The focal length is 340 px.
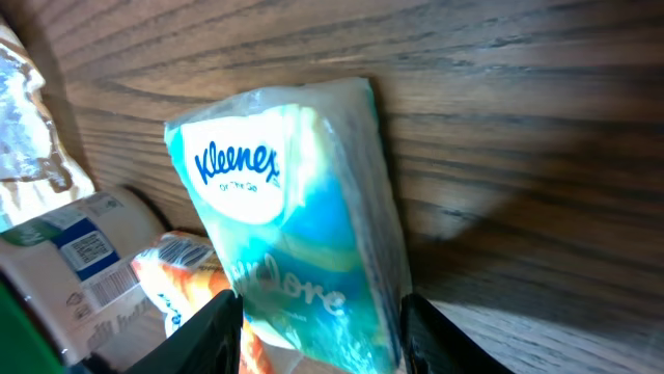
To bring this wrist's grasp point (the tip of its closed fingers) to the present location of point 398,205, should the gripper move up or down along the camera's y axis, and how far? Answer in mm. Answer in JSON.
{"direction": "up", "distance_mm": 30}

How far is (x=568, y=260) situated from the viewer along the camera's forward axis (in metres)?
0.073

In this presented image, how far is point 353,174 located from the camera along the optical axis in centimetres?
6.6

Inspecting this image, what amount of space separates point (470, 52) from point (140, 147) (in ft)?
0.468

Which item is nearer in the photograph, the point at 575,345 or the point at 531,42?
the point at 531,42

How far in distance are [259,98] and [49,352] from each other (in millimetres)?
139

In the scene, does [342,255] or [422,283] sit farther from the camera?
[422,283]

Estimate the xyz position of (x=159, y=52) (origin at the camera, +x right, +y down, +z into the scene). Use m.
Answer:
(-0.059, -0.046, 0.117)

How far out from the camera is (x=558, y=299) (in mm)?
78

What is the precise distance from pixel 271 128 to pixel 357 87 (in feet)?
0.073

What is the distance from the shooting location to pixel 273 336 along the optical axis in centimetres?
9.5

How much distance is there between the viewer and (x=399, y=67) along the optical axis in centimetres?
7.5

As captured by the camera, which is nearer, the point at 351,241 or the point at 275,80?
the point at 351,241

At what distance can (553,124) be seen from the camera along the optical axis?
0.210 ft

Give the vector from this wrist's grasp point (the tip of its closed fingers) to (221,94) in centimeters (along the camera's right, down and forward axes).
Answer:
(-3.5, -6.5, 1.5)

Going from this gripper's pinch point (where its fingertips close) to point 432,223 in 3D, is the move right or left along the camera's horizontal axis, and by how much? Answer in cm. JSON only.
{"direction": "right", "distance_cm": 2.7}

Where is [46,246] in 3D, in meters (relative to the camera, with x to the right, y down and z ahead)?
(-0.116, 0.025, 0.136)

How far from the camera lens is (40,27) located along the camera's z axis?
15.5 centimetres

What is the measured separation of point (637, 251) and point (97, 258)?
0.180m

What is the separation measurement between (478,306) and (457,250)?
18 mm

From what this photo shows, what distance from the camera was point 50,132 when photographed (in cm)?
17.6

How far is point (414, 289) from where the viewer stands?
0.330 feet

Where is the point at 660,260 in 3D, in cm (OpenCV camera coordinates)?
(6.4, 1.4, 6.4)

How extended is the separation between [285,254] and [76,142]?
17.9cm

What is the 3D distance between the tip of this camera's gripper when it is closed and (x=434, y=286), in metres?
0.031
